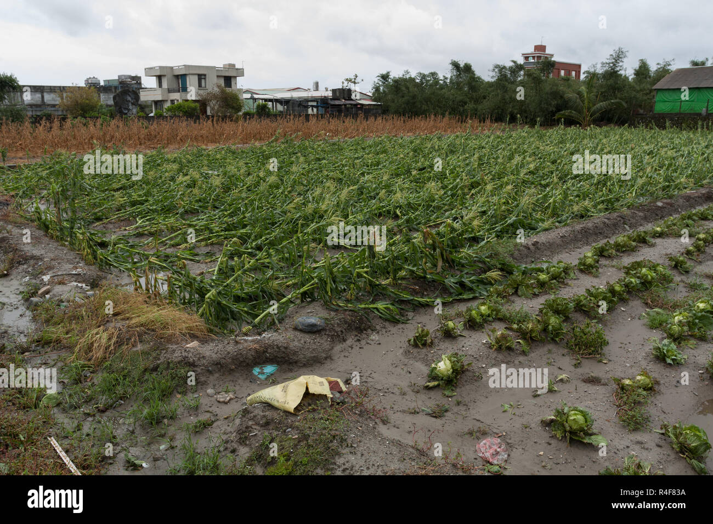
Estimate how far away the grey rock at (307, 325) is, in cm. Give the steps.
Opposite edges: (293, 324), (325, 324)
Actual span ≈ 24.7 cm
Apparent span = 325 − 293 = 32 px
Focal length ≈ 520 px
Distance from the camera = focal length × actual span / apparent span = 520 × 24.7 / 32 = 401.4 cm
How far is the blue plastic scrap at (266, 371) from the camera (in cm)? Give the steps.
Opposite edges: (252, 370), (278, 367)
Actual span ≈ 19.0 cm
Apparent span = √((278 − 252)² + (370 − 367)²) = 26 px
Distance from the camera = focal length × actual span / apparent span = 520 × 19.0 / 26 = 380.0 cm
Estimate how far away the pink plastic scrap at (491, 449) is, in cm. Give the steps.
Opposite edges: (476, 451), (507, 451)
Actual span ≈ 17.3 cm
Apparent span = 507 − 476 = 31 px
Distance from the camera = focal length × actual span / apparent span = 520 × 17.3 / 31 = 290.2 cm
